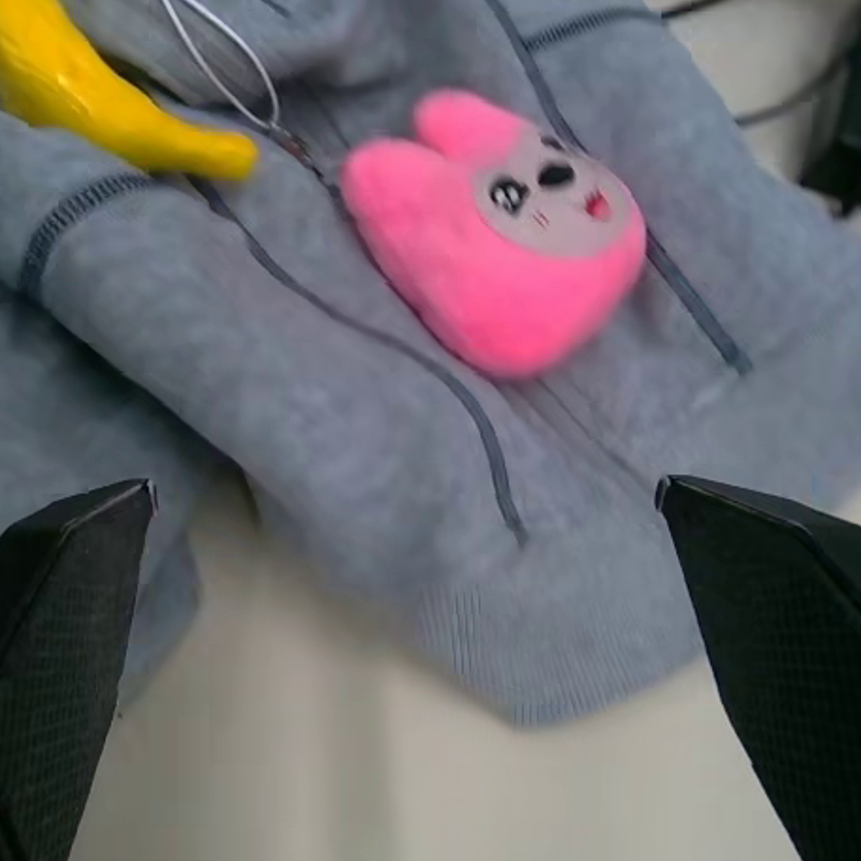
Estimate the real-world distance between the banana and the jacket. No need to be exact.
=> 5 inches
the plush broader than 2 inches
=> yes
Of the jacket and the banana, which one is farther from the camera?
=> the banana
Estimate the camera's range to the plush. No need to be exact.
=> 9 inches
